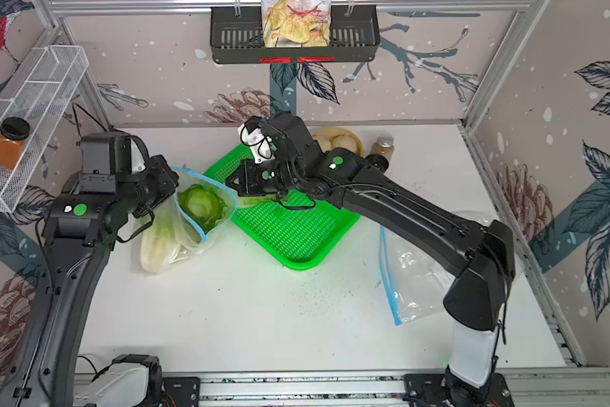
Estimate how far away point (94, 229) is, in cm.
45.4
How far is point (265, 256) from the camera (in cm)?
86.8
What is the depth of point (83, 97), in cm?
115.2
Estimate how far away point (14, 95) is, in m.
0.79
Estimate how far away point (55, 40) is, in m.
0.95
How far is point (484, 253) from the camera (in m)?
0.52
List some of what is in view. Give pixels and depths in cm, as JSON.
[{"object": "brown spice shaker", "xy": [384, 146], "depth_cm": 104.4}, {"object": "black hanging wire basket", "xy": [236, 32], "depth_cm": 96.6}, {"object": "orange spice jar black lid", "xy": [11, 141], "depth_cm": 66.5}, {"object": "white wire shelf", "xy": [37, 93], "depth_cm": 87.2}]
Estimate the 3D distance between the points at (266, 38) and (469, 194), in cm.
70.1
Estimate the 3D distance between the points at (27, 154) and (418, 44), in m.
1.02
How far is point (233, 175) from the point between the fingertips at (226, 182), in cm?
3.2
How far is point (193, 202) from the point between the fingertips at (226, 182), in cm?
10.9
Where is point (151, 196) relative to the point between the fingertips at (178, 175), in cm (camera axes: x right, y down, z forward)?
-1.4, 2.7, -12.1
